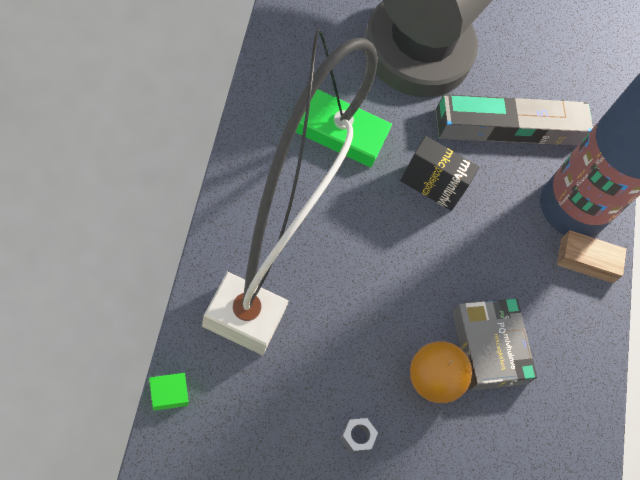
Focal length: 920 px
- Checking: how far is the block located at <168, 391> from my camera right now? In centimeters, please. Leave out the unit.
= 93
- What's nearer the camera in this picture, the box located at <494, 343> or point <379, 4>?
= box located at <494, 343>
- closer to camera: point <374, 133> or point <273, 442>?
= point <273, 442>
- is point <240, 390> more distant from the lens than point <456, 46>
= no
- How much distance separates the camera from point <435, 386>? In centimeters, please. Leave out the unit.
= 94
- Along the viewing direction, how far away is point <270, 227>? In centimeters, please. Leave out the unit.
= 104
